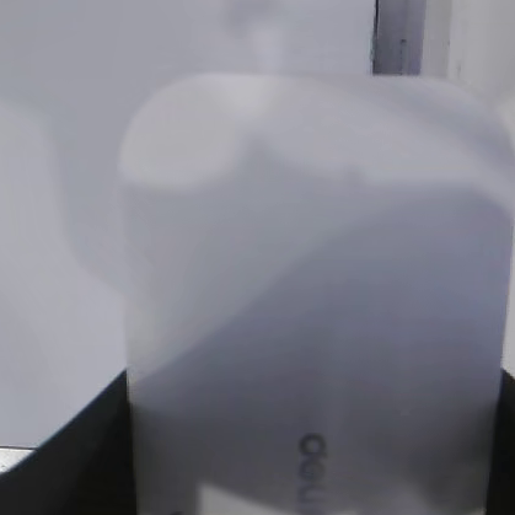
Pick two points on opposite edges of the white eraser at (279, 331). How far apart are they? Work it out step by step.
True size ≈ 6.7 cm
Edge pixels: (127, 331), (503, 331)
Size in pixels = 503 - 127 = 376 px
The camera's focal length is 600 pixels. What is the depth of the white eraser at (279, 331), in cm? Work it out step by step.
Depth = focal length × true size / size in pixels = 600 × 6.7 / 376 = 10.7 cm
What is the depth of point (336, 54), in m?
0.236
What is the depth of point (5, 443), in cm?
25.0
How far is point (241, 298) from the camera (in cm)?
10.6
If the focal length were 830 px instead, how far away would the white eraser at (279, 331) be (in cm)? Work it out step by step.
Depth = focal length × true size / size in pixels = 830 × 6.7 / 376 = 14.8 cm
